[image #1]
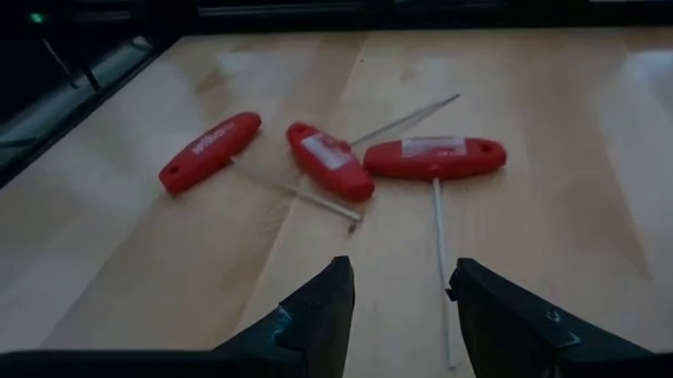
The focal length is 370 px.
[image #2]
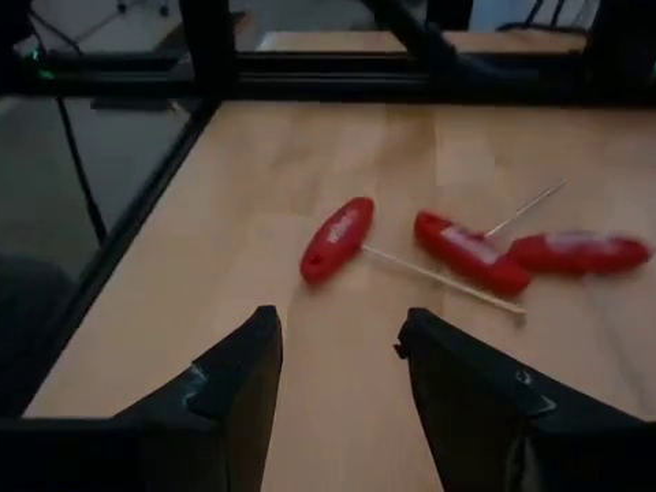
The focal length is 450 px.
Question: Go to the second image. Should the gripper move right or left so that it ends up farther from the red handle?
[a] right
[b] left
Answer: [b]

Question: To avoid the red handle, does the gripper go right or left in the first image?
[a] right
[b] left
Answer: [a]

